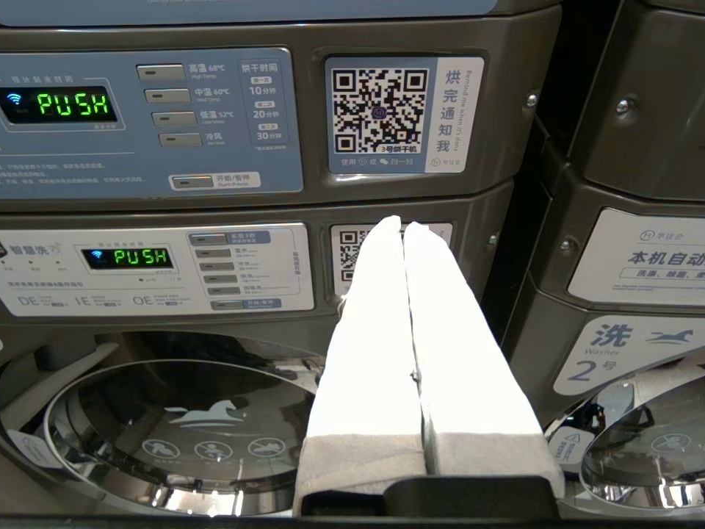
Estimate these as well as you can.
(1) delta depth the point at (575, 150) vs the control panels at (100, 121)? (Unit: millimetres) Roughly is fine.
Solution: 80
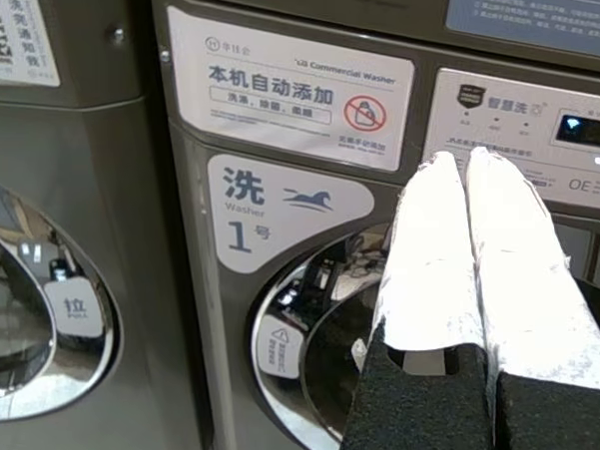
(2) delta depth the point at (321, 234) vs the point at (260, 105)? (Unit: millimetres) Roughly is fine.
Solution: 81
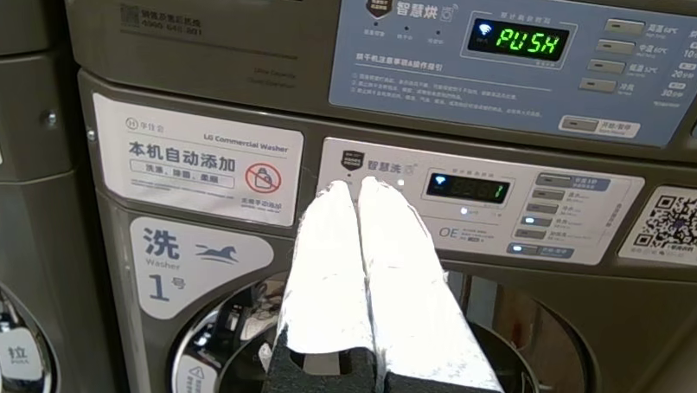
(3) delta depth the point at (585, 279) vs the dryer panel at (411, 55)? (Unit: millimetres) Roughly is fine.
Solution: 148
